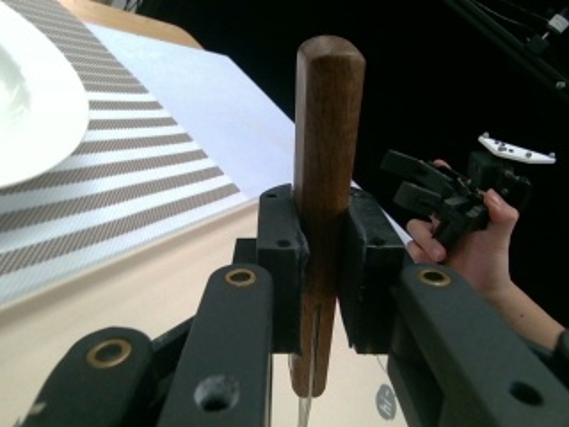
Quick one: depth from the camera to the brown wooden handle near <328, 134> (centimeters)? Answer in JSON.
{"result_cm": 8}
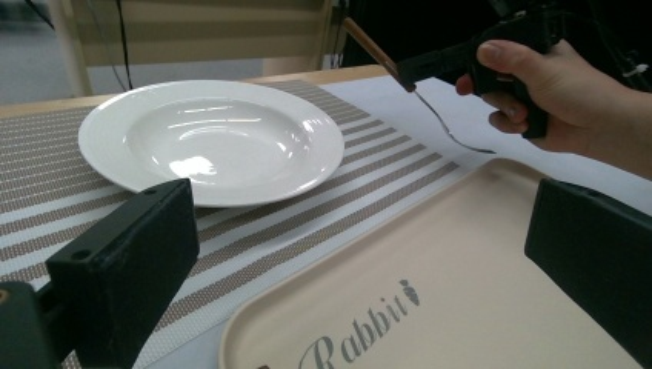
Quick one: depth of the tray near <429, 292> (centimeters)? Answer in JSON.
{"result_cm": 22}
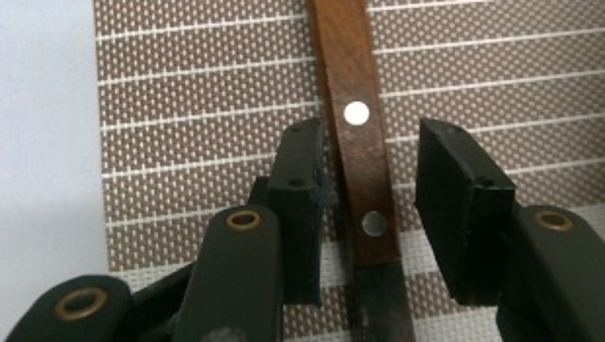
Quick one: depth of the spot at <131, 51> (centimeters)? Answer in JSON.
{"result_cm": 12}
